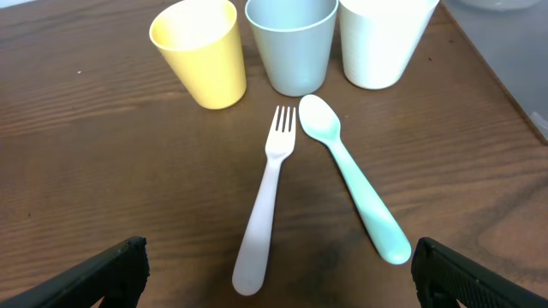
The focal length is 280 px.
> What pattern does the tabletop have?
A dark wood grain.
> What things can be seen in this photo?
There are three cups, a fork and a spoon on a wooden table, a grey surface at the upper right, and two dark gripper fingers at the bottom.
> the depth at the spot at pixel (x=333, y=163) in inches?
9.3 inches
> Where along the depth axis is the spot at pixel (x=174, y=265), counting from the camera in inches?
8.2 inches
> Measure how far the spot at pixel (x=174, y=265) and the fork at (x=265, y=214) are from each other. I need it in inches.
3.1 inches
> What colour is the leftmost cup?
The leftmost cup is yellow.
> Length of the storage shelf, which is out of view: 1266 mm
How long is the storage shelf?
1266 mm.
